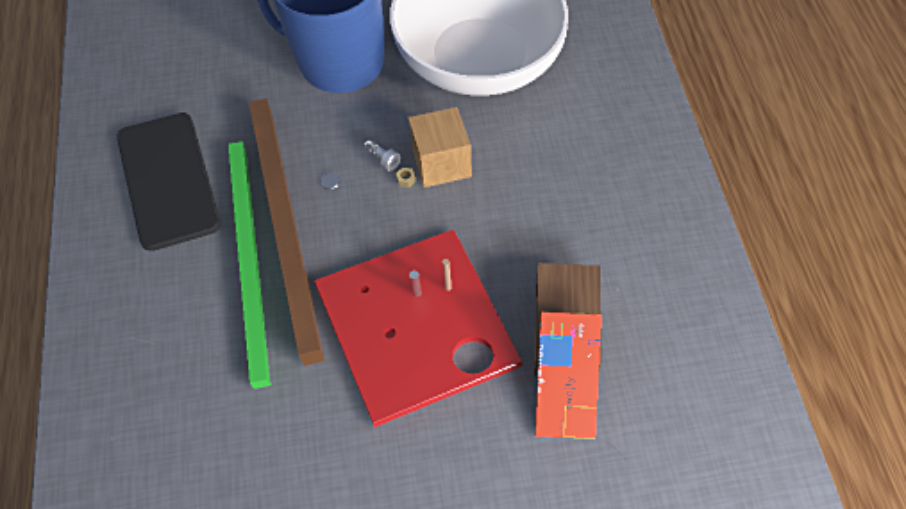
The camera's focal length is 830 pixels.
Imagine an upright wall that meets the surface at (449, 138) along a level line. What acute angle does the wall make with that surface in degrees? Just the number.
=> 89
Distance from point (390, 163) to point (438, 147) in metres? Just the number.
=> 0.059
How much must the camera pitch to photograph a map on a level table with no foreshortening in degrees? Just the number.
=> 33
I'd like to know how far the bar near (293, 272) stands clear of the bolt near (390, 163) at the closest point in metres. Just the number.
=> 0.079
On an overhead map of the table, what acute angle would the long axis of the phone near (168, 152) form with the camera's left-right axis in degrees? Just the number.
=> 71
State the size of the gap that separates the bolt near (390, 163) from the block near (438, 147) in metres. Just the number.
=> 0.014
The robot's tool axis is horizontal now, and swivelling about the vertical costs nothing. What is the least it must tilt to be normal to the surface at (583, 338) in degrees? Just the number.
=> 59
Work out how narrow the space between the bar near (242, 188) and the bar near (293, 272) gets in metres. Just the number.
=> 0.014
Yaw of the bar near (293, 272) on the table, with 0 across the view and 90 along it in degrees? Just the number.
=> 76
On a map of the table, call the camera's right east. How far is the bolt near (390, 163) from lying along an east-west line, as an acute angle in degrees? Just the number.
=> 40
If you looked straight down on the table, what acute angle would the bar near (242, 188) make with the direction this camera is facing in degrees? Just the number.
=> 7
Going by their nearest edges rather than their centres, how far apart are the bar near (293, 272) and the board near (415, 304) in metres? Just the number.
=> 0.006
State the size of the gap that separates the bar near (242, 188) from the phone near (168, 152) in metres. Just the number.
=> 0.015
